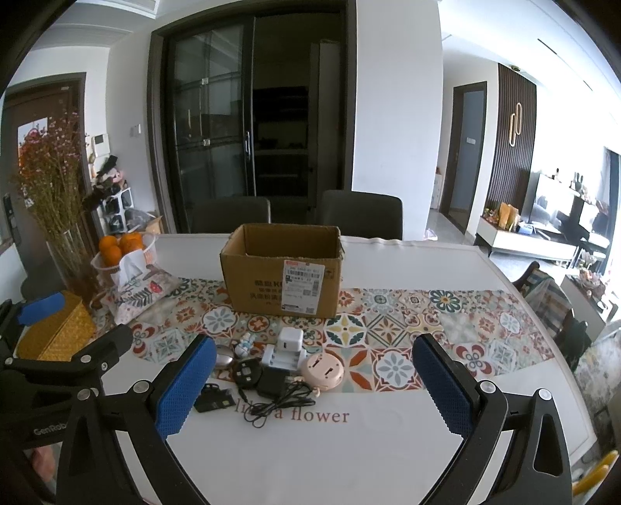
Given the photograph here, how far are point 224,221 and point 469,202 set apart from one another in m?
3.744

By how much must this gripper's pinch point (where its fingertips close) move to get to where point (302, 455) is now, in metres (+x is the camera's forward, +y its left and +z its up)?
(0.138, 0.017, -0.236)

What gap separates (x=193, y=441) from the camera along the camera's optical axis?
0.869 ft

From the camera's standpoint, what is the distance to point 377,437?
0.289 meters

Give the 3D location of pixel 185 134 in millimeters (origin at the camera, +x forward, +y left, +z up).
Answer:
(1476, 1010, 1047)

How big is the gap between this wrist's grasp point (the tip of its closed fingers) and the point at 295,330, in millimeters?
326

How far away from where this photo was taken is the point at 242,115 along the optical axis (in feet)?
4.604

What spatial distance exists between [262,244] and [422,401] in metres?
0.486

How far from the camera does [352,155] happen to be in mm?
1446

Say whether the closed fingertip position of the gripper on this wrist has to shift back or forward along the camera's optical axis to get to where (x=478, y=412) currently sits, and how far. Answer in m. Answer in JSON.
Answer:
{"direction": "back", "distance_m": 0.074}

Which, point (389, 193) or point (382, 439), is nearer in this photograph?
point (382, 439)

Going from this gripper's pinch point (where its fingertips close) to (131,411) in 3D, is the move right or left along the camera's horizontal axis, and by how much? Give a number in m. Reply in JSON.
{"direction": "left", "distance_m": 0.061}

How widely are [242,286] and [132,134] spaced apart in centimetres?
198.3

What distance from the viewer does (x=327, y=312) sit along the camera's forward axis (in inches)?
19.54

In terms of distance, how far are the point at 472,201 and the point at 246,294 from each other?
10.169ft

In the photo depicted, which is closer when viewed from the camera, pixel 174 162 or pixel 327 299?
pixel 327 299

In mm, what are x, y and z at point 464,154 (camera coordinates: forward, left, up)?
(2931, -2385, 1797)

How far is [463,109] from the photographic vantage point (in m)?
2.563

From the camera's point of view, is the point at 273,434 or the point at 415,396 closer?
the point at 273,434

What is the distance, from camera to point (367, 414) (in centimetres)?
32.5

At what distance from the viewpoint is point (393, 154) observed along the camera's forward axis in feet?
4.673

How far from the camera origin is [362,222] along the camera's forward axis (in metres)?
0.997

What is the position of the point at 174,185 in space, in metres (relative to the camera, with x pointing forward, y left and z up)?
(1.701, 1.184, 0.693)

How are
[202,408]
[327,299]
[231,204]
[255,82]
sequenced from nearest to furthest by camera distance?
[202,408] < [327,299] < [231,204] < [255,82]

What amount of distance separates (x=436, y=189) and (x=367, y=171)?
2519 mm

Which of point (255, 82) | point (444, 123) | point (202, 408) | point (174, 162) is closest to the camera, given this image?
point (202, 408)

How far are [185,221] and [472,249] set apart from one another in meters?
2.106
